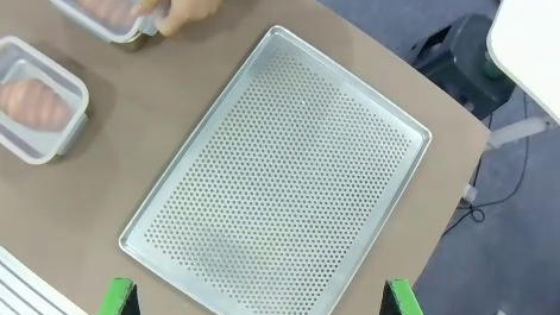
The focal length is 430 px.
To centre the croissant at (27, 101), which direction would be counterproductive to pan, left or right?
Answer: Right.
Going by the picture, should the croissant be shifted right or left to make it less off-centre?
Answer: Right.
